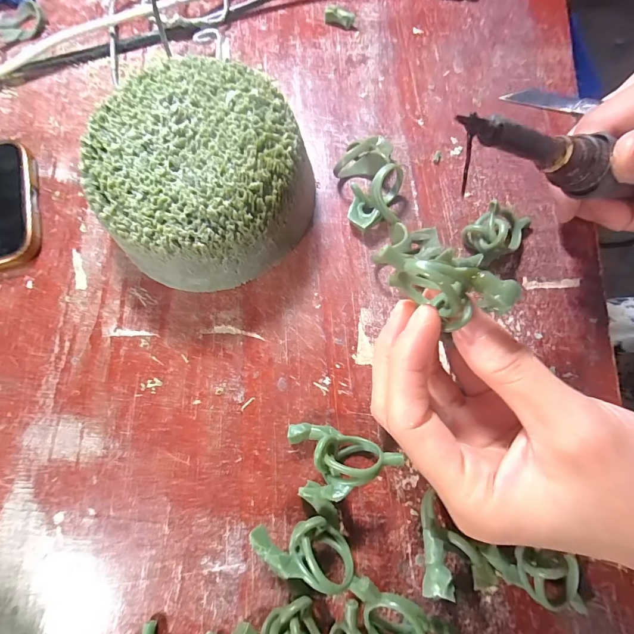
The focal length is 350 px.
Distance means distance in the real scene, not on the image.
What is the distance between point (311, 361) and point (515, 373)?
91 mm

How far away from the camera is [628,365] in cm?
27.5

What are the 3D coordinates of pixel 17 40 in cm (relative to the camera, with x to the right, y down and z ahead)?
(-19.7, -18.1, 23.2)

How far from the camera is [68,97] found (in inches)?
8.72

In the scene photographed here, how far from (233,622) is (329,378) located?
4.40 inches

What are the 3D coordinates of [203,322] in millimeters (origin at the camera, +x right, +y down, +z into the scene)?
(-59, 3, 184)

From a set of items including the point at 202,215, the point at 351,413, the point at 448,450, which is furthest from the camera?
the point at 351,413

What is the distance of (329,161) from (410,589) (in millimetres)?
216

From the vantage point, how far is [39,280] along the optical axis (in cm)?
19.2

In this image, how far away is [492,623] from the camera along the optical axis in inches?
5.85

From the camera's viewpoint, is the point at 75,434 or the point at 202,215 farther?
the point at 75,434

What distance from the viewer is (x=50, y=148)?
213mm

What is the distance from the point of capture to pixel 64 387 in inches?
7.04

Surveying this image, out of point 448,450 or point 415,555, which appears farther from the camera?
point 415,555

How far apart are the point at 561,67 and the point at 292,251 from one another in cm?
20.1

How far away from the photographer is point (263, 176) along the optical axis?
15.3 centimetres

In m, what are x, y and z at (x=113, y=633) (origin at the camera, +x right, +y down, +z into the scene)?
(-0.087, 0.136, 0.152)

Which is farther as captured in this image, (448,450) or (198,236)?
(198,236)

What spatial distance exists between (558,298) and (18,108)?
335mm

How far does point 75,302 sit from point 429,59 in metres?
0.25

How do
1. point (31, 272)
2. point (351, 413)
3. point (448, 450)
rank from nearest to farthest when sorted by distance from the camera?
point (448, 450) < point (351, 413) < point (31, 272)

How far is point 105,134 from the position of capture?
0.16 metres

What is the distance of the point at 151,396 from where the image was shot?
17.6 cm
